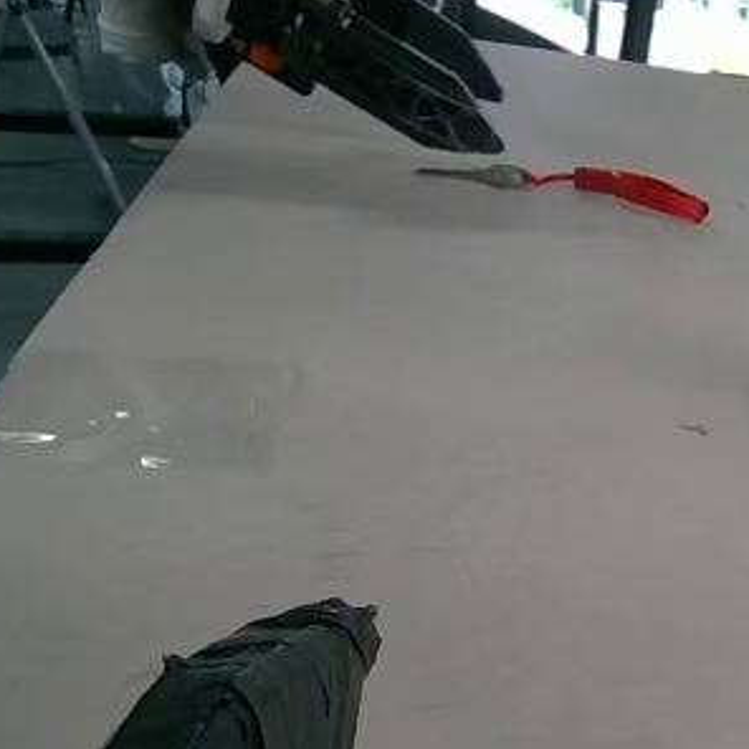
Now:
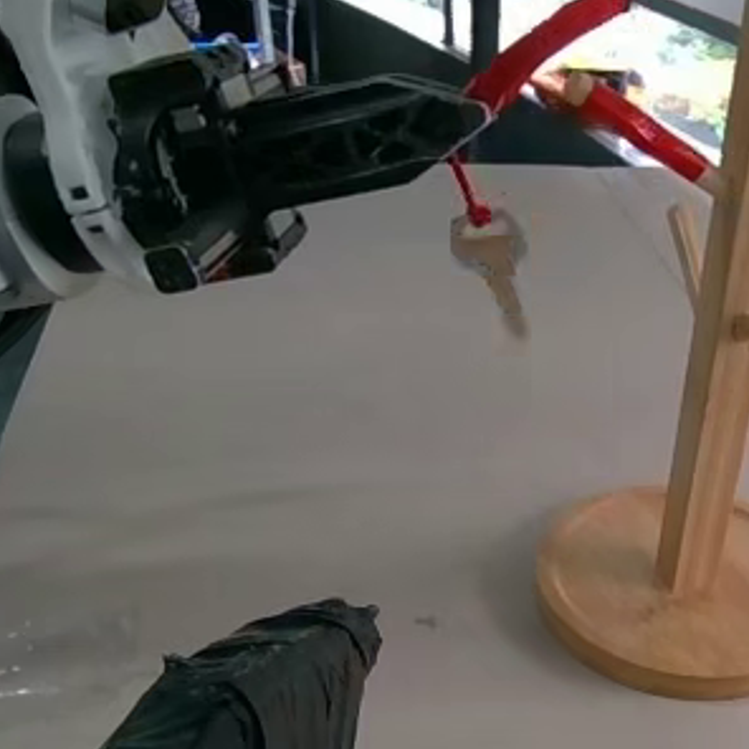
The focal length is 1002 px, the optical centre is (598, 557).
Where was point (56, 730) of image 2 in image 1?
[175, 478]
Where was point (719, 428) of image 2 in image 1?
out of view
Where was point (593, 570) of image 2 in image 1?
out of view
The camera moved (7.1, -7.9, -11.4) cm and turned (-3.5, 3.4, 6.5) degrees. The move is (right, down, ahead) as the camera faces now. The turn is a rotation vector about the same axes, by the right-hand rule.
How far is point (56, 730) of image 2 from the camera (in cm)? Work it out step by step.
Same point in image 1: (175, 478)
Lens distortion: small
Without the rotation = (175, 478) rotated by (3.5, -3.4, -6.5) degrees = (91, 467)
Shift in y = 467 - 730 = -263 px
Pixels from centre = 467 - 557 = -90 px
Depth = (focal length * move down - pixels from centre * move ahead) / shift = (1002 * (-7.9) - (-90) * (-11.4)) / (-263) = (-7915.8 - 1026) / (-263) = -8941.8 / (-263) = 34.0 cm
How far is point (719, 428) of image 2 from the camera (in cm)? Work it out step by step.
Same point in image 1: out of view, so can't triangulate
Depth by eye ≈ 35.7 cm
